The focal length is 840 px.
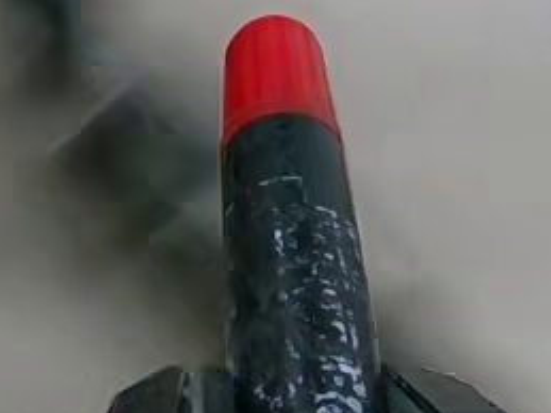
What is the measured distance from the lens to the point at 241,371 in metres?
0.09

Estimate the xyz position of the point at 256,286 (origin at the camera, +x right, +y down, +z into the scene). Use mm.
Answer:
(-2, 9, 92)

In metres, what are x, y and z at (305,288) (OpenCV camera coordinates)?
(0.003, 0.009, 0.090)

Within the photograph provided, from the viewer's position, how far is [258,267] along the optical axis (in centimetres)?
9.4

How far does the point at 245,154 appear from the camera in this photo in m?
0.11

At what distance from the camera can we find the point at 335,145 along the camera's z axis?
0.368 feet

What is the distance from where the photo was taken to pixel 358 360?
0.274 ft

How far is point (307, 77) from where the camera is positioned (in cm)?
11.9

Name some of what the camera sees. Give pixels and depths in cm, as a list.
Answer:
- marker (296,326): 8.6 cm

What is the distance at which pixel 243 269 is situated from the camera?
0.10 metres

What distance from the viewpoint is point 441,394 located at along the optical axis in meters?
0.08
